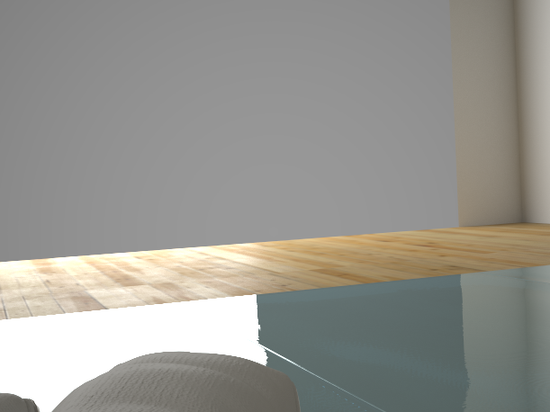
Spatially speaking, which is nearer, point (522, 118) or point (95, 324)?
point (95, 324)

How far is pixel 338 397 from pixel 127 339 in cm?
97

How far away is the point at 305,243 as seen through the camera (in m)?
5.85

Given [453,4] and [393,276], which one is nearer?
[393,276]

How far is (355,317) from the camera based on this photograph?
270cm

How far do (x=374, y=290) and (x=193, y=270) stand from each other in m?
1.38

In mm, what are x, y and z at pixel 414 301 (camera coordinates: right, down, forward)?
(520, 357, 2981)

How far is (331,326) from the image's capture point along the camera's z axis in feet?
8.40

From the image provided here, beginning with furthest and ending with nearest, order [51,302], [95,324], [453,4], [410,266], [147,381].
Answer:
[453,4], [410,266], [51,302], [95,324], [147,381]

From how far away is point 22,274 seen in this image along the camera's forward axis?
4591mm

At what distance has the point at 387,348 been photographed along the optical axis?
2.21 metres

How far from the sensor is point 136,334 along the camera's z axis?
2593mm

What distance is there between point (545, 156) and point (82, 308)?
15.3 ft

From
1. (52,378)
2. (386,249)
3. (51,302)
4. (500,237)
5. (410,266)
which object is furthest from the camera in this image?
(500,237)

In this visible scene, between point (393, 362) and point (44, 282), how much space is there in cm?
258

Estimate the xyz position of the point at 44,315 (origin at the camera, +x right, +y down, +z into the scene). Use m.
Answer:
(-0.89, 0.42, 3.07)

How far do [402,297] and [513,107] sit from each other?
4.34 m

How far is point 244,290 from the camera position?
11.5ft

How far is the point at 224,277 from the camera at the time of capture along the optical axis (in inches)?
158

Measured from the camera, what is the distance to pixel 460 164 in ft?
22.2

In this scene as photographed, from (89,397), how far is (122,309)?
2.86 meters

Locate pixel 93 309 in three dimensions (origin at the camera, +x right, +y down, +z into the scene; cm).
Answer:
(-72, 41, 315)

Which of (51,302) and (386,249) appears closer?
(51,302)
